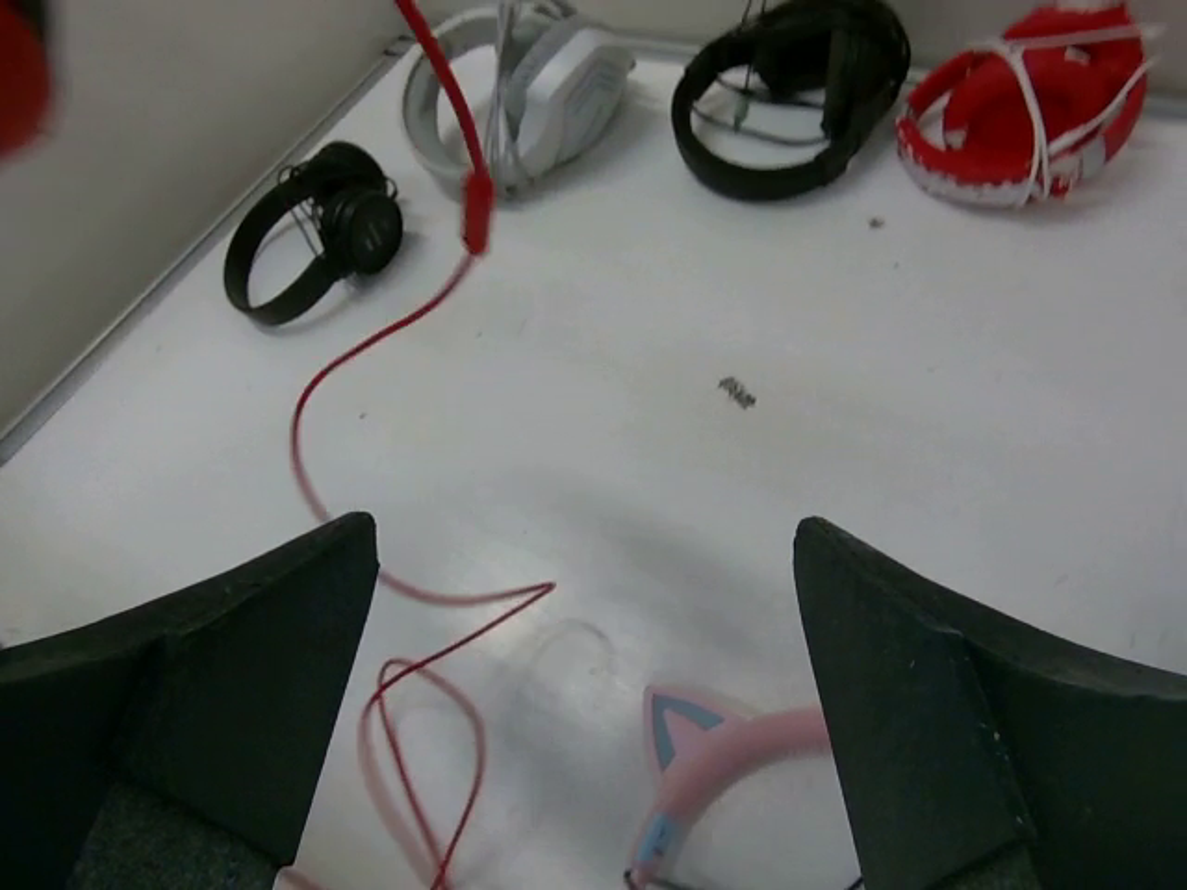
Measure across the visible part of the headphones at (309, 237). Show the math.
Actual span ≈ 17.2 cm
Edges: (227, 294), (390, 182)
Span in the image = √((390 - 227)² + (294 - 182)²) = 198 px
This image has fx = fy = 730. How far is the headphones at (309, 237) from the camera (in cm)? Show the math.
Distance = focal length × actual span / span in the image = 730 × 17.2 / 198 = 63.4 cm
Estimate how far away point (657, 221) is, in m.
0.568
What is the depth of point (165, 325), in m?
0.657
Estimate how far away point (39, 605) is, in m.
0.520
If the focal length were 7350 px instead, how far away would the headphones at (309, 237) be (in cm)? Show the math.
Distance = focal length × actual span / span in the image = 7350 × 17.2 / 198 = 638.5 cm
